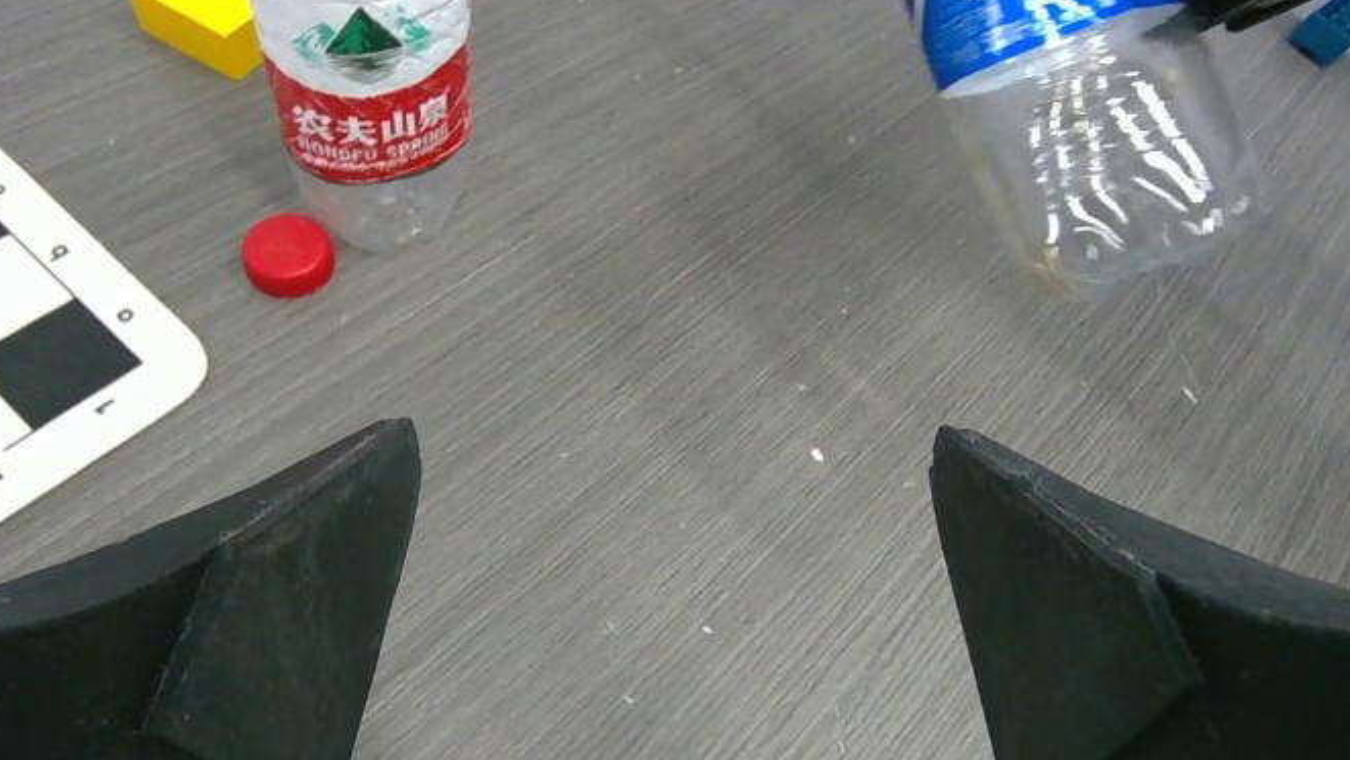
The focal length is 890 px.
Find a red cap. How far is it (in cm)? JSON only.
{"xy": [288, 244], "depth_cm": 32.2}
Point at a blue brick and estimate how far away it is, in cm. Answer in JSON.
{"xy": [1346, 17], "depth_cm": 55.8}
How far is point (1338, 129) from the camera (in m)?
0.54
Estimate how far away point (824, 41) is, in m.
0.47
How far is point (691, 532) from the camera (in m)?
0.31
